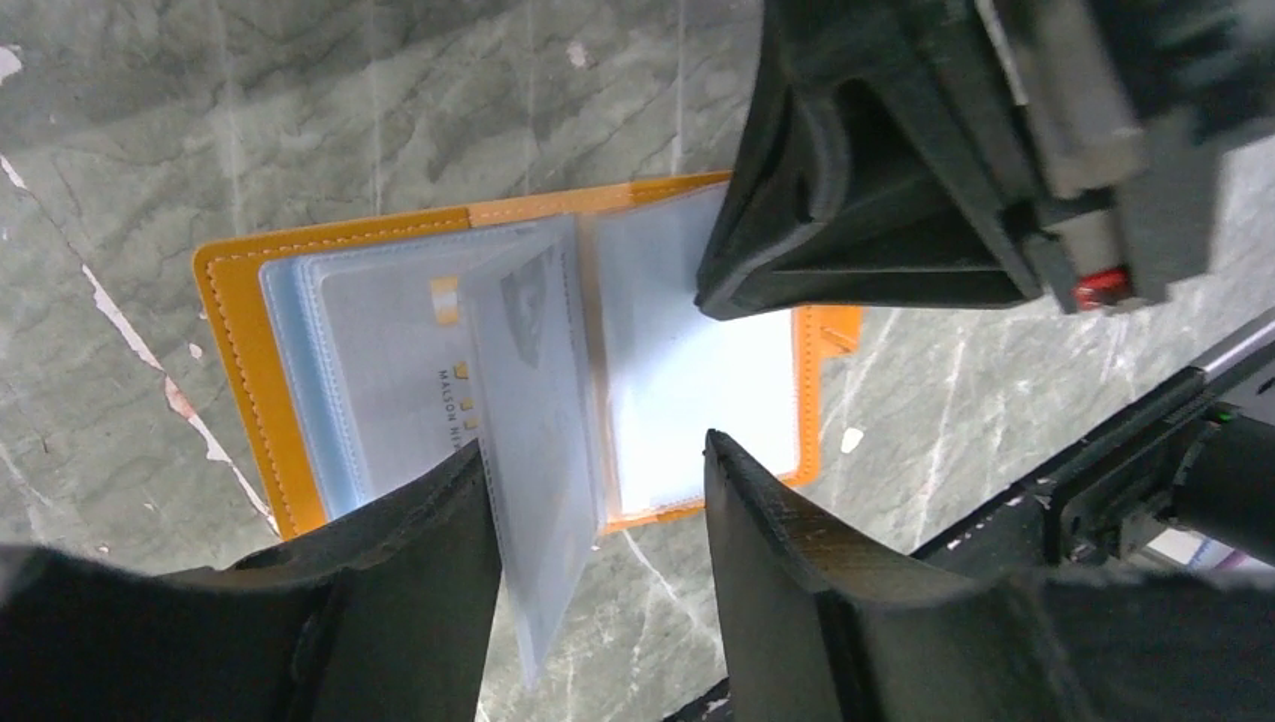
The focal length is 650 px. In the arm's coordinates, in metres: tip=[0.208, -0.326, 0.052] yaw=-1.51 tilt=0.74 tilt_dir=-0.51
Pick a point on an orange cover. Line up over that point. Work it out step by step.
Orange cover: at (227, 259)
Spot straight below the gripper: (577, 412)
Offset right in the image ≈ -0.074 m
Offset up in the image ≈ 0.041 m
Image right, in the arm's axes = (cos(yaw), sin(yaw)) = (cos(-1.51), sin(-1.51)) = (0.061, -0.998)
Image up, in the arm's axes = (-sin(yaw), cos(yaw)) = (0.998, 0.061)
Move = offset right × image right + offset up × image up = -0.074 × (0.061, -0.998) + 0.041 × (0.998, 0.061) = (0.036, 0.076) m
Goal = tip + move = (0.208, -0.326) + (0.036, 0.076) = (0.244, -0.250) m
Length of the move = √(0.036² + 0.076²) = 0.084 m
Lined up to begin with (within 0.02 m)? 0.084 ≥ 0.02, so no
